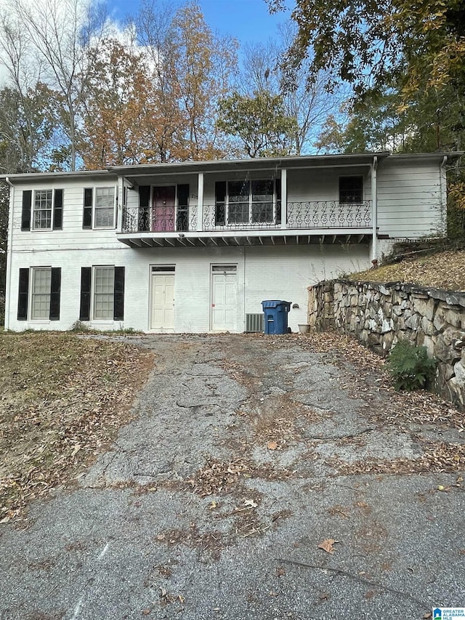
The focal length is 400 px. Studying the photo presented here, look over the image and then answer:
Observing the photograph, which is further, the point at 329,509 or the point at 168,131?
the point at 168,131

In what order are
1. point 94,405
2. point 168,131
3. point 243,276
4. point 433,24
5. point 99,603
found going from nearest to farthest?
1. point 99,603
2. point 94,405
3. point 433,24
4. point 243,276
5. point 168,131

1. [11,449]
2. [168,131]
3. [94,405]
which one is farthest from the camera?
[168,131]

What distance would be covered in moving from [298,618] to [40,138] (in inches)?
1039

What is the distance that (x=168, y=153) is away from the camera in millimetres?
19391

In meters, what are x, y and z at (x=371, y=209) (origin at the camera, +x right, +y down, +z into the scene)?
(4.14, -2.98, 11.87)

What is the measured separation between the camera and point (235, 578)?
80.9 inches

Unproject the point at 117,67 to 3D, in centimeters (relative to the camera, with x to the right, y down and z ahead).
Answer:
(-607, -1276, 2105)

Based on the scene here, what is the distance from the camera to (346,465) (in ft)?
10.2

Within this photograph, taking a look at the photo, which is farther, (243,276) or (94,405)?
(243,276)

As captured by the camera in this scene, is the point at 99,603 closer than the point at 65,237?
Yes

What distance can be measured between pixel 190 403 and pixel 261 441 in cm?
129

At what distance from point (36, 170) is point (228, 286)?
16.7m

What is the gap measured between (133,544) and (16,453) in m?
1.96

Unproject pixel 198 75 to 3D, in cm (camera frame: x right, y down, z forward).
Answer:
(-166, -1154, 1962)

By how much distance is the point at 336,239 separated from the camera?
12.2 metres

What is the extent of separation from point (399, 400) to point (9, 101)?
25.4 metres

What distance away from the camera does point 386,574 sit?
200 centimetres

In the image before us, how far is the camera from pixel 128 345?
8148 millimetres

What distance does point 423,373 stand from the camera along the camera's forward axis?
14.2 ft

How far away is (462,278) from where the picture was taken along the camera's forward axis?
528 cm

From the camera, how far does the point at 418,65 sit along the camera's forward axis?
20.3 feet

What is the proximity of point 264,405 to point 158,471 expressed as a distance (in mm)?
1560
